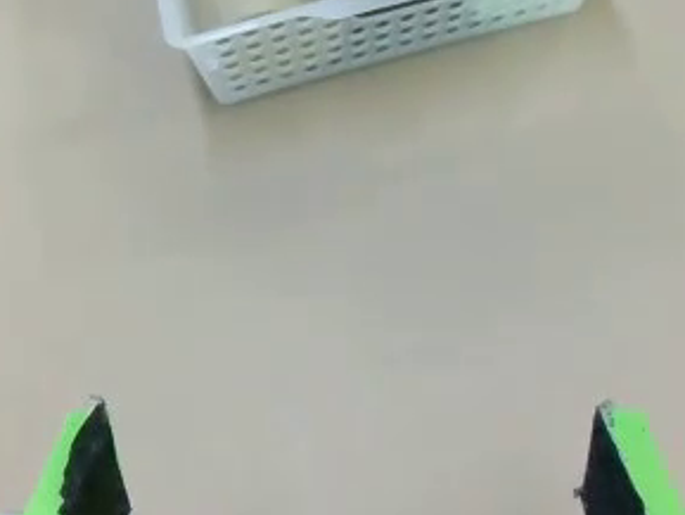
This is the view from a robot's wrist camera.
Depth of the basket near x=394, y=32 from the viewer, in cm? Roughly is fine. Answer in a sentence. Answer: The estimated depth of the basket near x=394, y=32 from the camera is 38 cm.
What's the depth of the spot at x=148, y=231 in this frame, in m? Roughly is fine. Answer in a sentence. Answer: Looking through the camera, the spot at x=148, y=231 is about 0.39 m away.
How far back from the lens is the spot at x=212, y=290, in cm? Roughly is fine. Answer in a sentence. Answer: The depth of the spot at x=212, y=290 is 38 cm.
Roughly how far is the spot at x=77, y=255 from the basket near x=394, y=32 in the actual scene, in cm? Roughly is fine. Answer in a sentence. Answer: The estimated distance from the basket near x=394, y=32 to the spot at x=77, y=255 is 18 cm.
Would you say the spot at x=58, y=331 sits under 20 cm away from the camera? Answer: Nope
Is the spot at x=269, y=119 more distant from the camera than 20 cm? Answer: Yep
